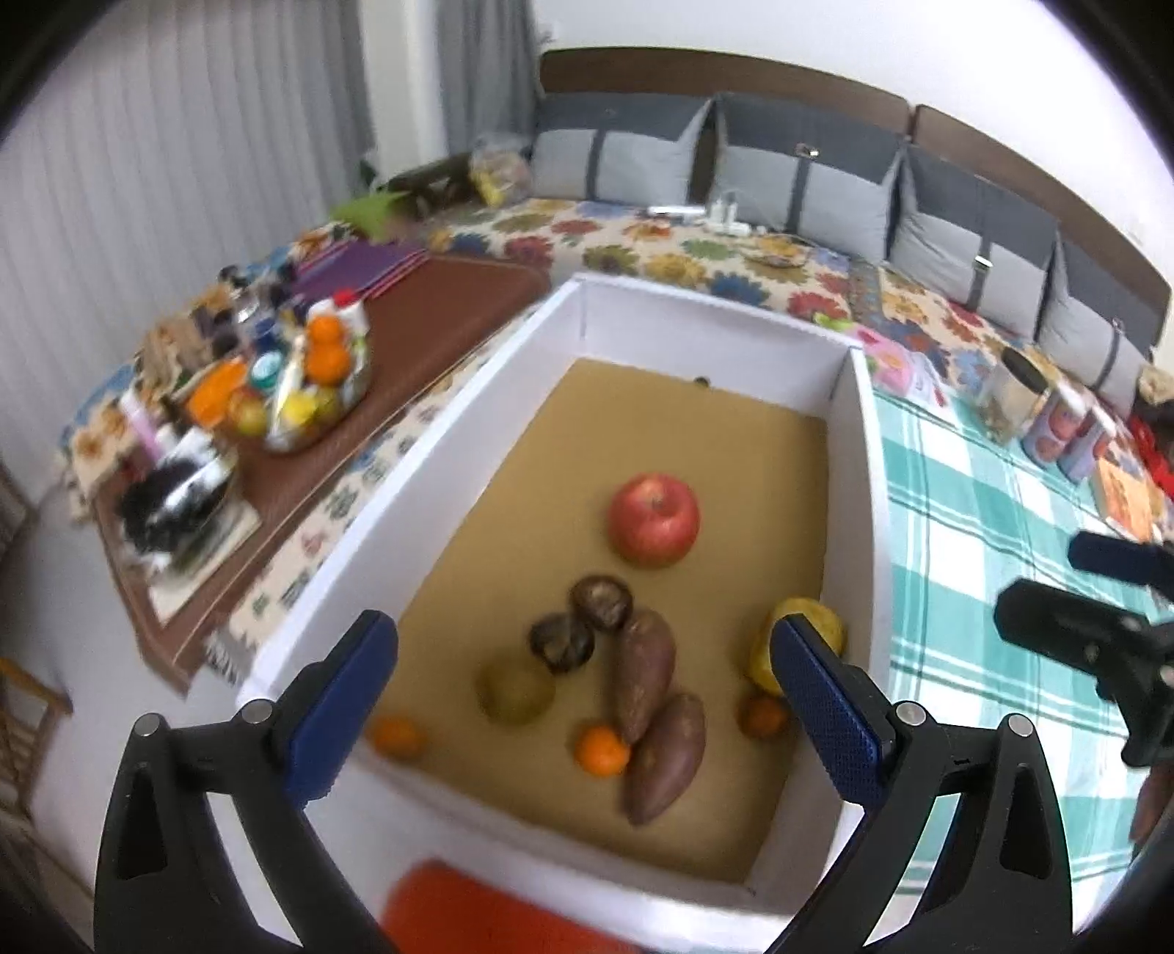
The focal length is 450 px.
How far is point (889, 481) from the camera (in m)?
0.39
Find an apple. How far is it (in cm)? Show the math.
Pixel: (654, 518)
Endpoints: (654, 473), (654, 566)
Span in pixels = 566 - 473 = 93 px
Real span: about 6.6 cm
Depth = focal length * real span / span in pixels = 450 * 6.6 / 93 = 31.9 cm
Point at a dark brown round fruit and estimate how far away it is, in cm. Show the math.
Pixel: (560, 641)
Endpoints: (541, 618), (584, 663)
Span in pixels = sqrt((584 - 541)^2 + (663 - 618)^2) = 62 px
Real span: about 4.1 cm
Depth = focal length * real span / span in pixels = 450 * 4.1 / 62 = 29.8 cm
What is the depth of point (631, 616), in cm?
30.3
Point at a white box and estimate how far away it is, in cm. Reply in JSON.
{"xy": [752, 352], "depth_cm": 42.7}
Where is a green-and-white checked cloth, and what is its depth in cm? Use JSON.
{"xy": [943, 528], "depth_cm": 35.1}
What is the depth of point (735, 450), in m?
0.41
